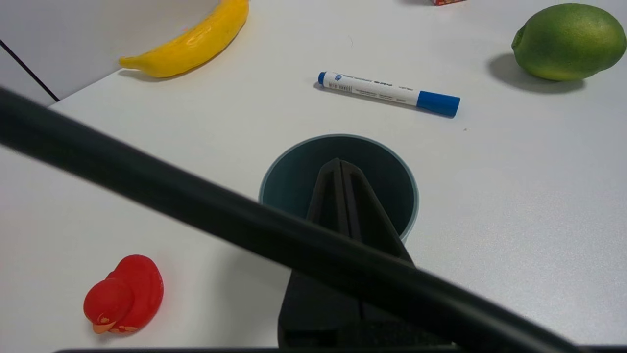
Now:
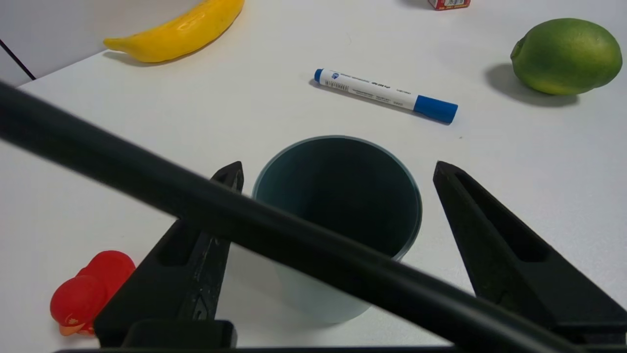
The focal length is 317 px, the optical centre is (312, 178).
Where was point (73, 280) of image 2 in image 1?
[103, 282]
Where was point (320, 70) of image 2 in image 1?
[323, 73]
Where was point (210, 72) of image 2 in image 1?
[219, 83]
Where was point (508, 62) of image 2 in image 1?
[510, 51]
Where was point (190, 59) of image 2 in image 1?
[200, 71]
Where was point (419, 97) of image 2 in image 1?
[421, 92]
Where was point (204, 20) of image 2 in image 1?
[210, 34]
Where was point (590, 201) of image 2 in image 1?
[599, 185]
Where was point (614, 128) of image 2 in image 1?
[623, 110]
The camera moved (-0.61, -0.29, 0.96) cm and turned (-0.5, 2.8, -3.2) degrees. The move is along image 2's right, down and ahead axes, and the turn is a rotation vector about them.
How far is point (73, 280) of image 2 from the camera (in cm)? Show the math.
Same point in image 1: (103, 282)
Lens distortion: small
Without the rotation = (103, 282) rotated by (0.5, -2.8, 3.2) degrees = (75, 270)
Parallax in y = 270 - 280 = -10 px
Pixels from centre = 270 - 178 = 92 px
Depth = (focal length * move down - pixels from centre * move ahead) / parallax = (317 * (-0.29) - 92 * 0.96) / (-10) = (-91.93 - 88.32) / (-10) = -180.25 / (-10) = 18.0 cm
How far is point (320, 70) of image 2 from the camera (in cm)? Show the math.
Same point in image 1: (323, 73)
Lens distortion: small
Without the rotation = (323, 73) rotated by (0.5, -2.8, 3.2) degrees = (313, 70)
Parallax in x = 313 - 320 = -7 px, too small to triangulate
Depth by eye ≈ 32.5 cm
